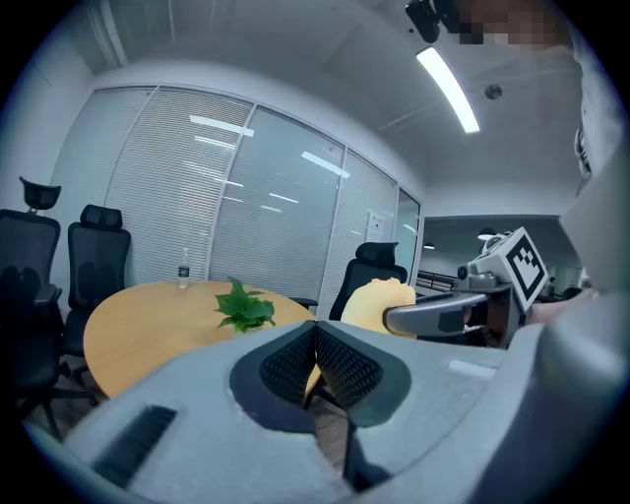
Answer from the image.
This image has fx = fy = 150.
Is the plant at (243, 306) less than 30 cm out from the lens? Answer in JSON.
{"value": false}
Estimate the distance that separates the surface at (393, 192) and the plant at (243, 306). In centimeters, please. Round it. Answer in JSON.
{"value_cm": 246}
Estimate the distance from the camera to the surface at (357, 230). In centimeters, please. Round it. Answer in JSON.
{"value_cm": 174}
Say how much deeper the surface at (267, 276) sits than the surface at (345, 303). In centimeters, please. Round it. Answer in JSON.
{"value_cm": 23}
